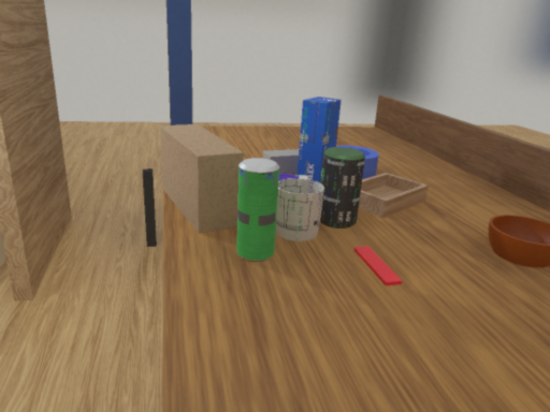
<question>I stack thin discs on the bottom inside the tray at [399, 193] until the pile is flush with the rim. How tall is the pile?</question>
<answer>Roughly 0.024 metres.</answer>
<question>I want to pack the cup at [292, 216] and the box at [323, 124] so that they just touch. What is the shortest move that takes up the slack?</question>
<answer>Roughly 0.184 metres.</answer>
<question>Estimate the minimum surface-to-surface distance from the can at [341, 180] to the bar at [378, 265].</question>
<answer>Roughly 0.071 metres.</answer>
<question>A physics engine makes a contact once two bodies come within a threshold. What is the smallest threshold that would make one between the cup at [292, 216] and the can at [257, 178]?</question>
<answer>Roughly 0.039 metres.</answer>
